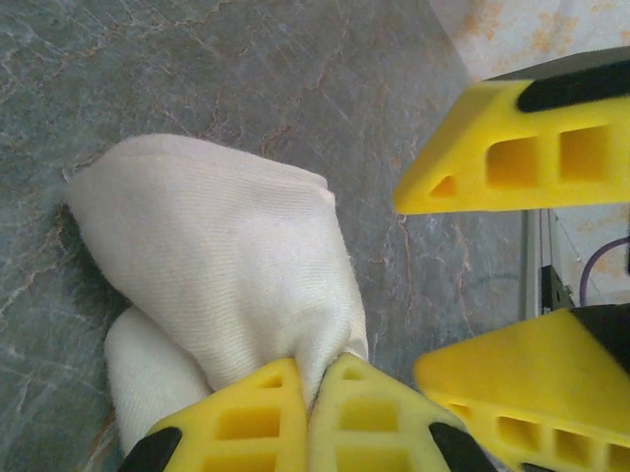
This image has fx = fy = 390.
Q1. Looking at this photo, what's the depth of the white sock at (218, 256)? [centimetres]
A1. About 8.7 cm

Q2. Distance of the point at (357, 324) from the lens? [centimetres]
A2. About 9.9 cm

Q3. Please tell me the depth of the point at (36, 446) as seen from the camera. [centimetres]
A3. About 7.7 cm

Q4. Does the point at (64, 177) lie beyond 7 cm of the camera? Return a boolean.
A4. True

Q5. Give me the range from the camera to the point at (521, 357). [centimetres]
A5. About 11.9 cm

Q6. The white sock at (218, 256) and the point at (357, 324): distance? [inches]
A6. About 1.5 in

